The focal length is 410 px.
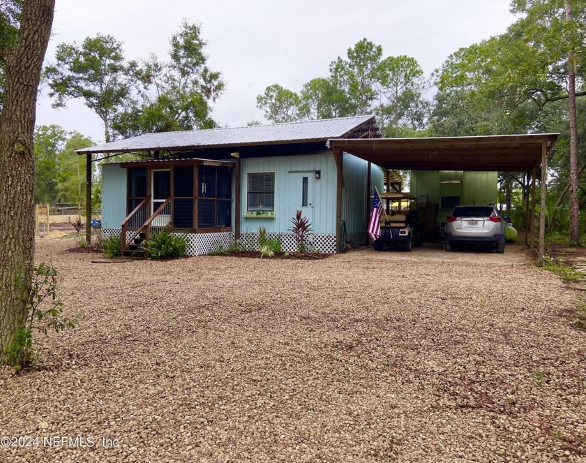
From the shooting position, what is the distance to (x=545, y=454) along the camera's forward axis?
2113 millimetres

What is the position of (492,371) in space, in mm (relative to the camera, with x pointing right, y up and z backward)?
(1547, -1089, -3195)

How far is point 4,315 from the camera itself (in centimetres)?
308

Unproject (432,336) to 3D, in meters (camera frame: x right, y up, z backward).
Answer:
(1.39, -1.04, -4.09)

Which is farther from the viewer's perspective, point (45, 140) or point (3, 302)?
point (45, 140)

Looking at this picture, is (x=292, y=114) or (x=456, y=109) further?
(x=292, y=114)

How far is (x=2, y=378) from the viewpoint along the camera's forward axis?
3.01 metres

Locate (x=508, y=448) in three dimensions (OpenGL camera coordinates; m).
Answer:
(1.14, -1.15, -2.17)

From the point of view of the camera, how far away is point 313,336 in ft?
13.4

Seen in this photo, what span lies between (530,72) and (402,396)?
14875mm

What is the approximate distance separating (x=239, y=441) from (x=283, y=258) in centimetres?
884

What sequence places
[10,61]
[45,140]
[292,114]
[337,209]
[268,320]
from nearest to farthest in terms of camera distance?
[10,61], [268,320], [337,209], [292,114], [45,140]

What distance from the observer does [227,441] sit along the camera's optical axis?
2240 mm

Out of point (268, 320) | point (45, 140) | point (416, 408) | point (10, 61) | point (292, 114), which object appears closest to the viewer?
point (416, 408)

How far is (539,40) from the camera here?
540 inches

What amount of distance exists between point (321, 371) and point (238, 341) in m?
1.03

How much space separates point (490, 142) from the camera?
9227 mm

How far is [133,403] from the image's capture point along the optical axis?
2.66 meters

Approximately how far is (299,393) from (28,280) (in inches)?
87.5

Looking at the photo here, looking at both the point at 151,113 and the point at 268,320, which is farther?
the point at 151,113

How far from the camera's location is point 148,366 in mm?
3297

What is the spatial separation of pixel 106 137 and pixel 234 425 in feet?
96.3

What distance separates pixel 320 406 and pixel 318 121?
45.0 feet
